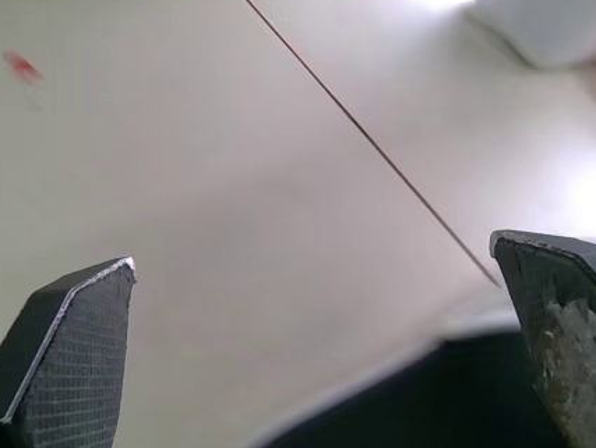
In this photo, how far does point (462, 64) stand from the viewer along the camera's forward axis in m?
0.35

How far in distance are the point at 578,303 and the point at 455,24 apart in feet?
1.10

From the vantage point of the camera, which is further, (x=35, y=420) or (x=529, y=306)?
(x=529, y=306)

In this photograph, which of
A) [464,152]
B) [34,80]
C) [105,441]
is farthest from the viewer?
[464,152]

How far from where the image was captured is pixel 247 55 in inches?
11.01

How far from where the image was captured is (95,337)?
0.08 metres

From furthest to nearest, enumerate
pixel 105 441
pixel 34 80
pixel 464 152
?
pixel 464 152
pixel 34 80
pixel 105 441

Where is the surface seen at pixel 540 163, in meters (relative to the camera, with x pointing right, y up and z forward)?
(0.144, 0.036, 0.331)

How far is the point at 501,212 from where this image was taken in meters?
0.29

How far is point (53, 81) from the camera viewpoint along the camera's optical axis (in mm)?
227

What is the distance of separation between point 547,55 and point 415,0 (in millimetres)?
93

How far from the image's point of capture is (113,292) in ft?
0.30

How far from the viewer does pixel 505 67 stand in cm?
36.9

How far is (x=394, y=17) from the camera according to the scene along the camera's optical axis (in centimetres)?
34.8

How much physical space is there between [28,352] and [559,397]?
0.07 meters

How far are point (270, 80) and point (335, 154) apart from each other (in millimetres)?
51

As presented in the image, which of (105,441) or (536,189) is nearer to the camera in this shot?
(105,441)

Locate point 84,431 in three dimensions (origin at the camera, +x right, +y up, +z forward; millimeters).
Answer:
(-30, -29, 74)

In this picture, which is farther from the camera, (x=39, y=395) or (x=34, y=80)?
(x=34, y=80)

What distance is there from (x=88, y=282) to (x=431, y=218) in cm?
21.7

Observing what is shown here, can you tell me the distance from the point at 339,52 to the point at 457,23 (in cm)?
11.3

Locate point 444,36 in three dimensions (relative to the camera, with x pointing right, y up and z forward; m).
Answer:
(0.095, 0.121, 0.359)

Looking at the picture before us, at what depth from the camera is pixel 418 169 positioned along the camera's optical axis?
286mm
